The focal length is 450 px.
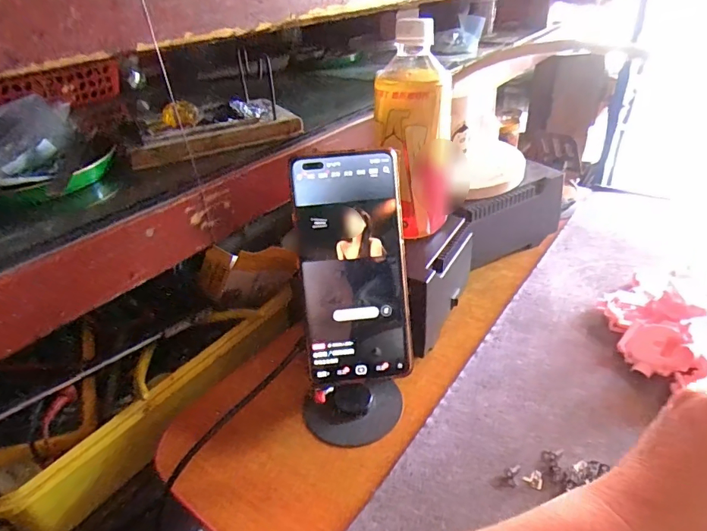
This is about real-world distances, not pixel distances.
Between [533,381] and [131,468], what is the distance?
0.356m

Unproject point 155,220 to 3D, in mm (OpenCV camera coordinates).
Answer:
(-141, -32, 324)

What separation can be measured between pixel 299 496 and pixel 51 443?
0.220m

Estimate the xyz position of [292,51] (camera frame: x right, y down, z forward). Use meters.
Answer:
(-0.099, -0.347, 0.735)

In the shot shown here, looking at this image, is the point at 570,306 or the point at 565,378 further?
the point at 570,306

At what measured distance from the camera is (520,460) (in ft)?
1.063

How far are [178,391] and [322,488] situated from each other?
0.169 m

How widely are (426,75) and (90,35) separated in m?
0.245

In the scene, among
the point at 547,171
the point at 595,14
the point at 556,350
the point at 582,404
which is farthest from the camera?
the point at 595,14

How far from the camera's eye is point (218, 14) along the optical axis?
344 millimetres

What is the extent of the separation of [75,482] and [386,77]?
1.336 feet

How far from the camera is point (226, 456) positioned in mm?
341

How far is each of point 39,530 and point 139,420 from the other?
3.88 inches

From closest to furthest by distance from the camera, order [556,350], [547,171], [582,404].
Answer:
[582,404] < [556,350] < [547,171]

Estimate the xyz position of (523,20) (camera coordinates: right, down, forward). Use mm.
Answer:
(323, -466, 864)

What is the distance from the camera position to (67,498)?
350mm

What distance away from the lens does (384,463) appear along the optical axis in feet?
1.112

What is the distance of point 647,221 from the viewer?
0.596m

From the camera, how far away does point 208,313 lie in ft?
1.546

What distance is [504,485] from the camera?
12.22 inches

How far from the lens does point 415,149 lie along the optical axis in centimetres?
39.1

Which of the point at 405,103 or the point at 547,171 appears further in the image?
the point at 547,171
